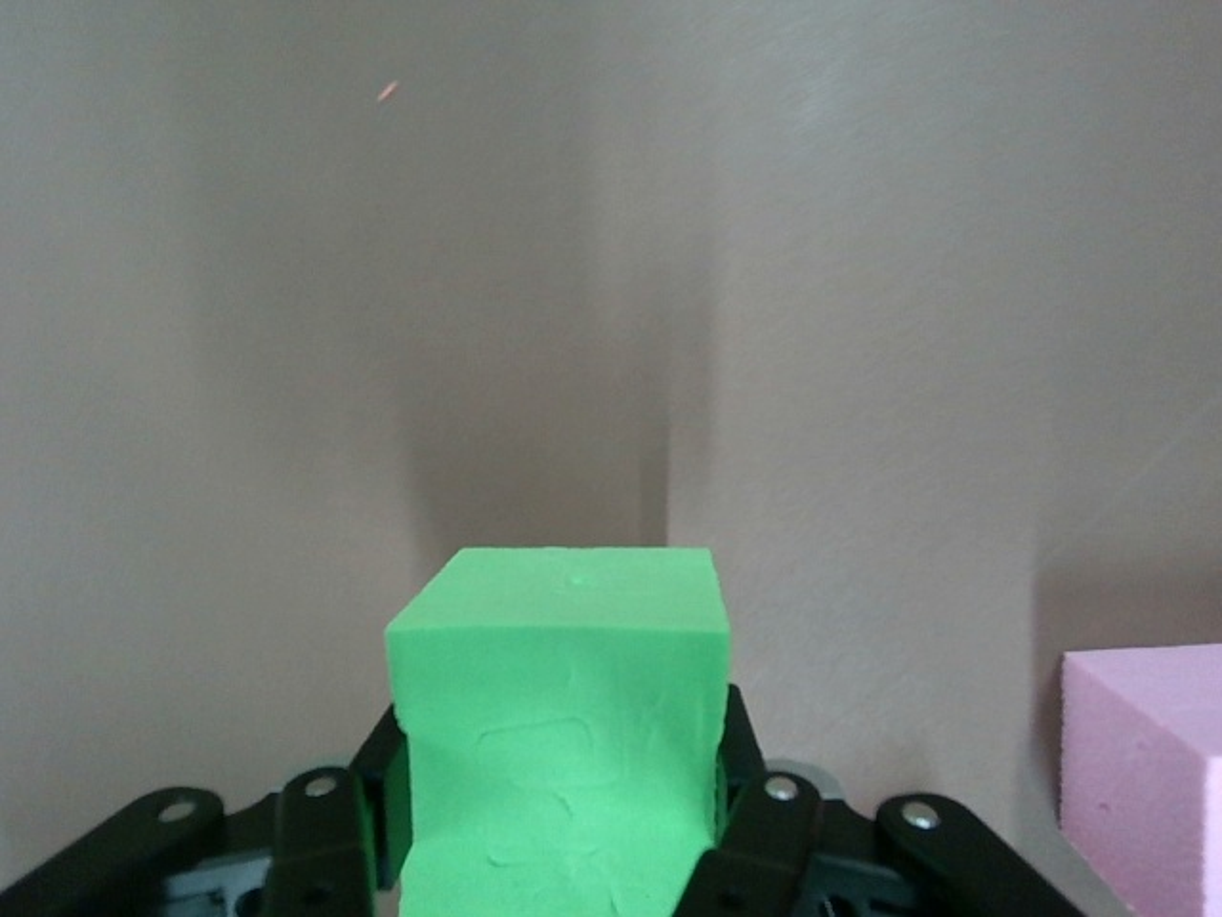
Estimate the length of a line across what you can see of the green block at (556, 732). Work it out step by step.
Real size ≈ 5.4 cm
Endpoints: (407, 732), (720, 732)
Size in pixels = 720 − 407 = 313 px
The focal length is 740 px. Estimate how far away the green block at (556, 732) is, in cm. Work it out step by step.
Depth = focal length × real size ÷ size in pixels = 740 × 5.4 ÷ 313 = 12.8 cm
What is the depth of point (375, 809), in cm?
12.1
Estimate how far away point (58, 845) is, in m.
0.242
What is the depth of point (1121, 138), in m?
0.199
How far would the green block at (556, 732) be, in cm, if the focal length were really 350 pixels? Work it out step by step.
Depth = focal length × real size ÷ size in pixels = 350 × 5.4 ÷ 313 = 6.0 cm
